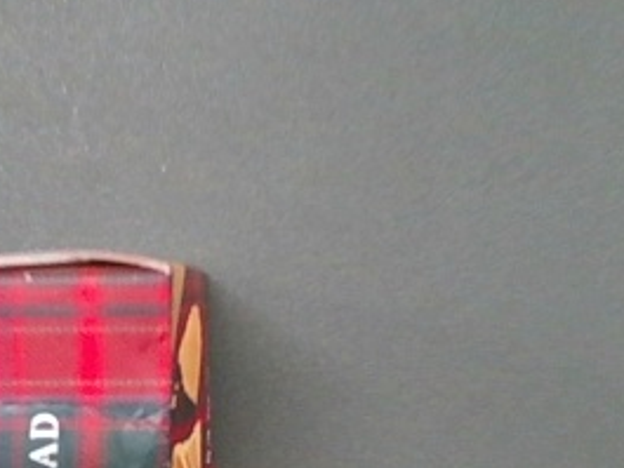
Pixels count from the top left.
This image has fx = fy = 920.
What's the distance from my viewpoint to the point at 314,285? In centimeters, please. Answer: Roughly 24.2 centimeters from the viewpoint.
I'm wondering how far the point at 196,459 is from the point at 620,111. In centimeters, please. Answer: Just about 14.8 centimeters.
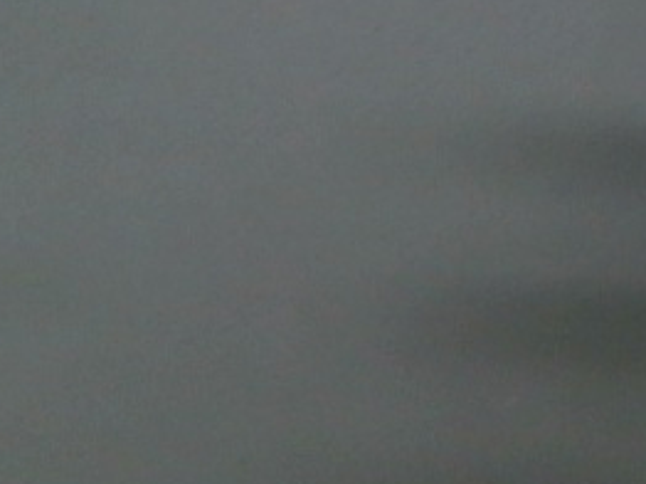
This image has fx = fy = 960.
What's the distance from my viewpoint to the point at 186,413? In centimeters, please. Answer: Roughly 53.5 centimeters from the viewpoint.
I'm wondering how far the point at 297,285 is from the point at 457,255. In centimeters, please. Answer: Just about 8.4 centimeters.
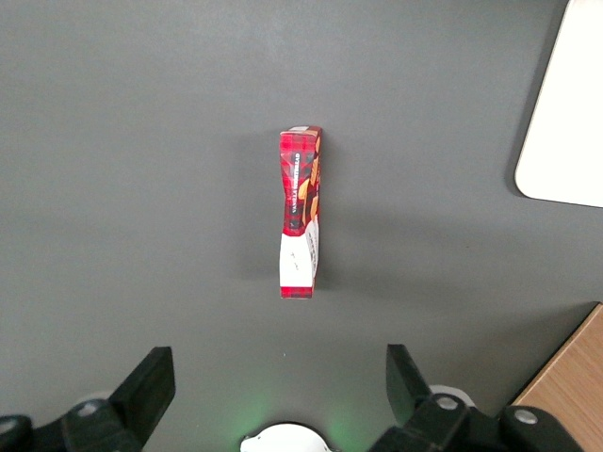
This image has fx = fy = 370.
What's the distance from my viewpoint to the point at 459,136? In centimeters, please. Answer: Roughly 49.9 centimeters from the viewpoint.
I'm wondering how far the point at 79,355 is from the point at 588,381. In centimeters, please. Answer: Just about 81.5 centimeters.
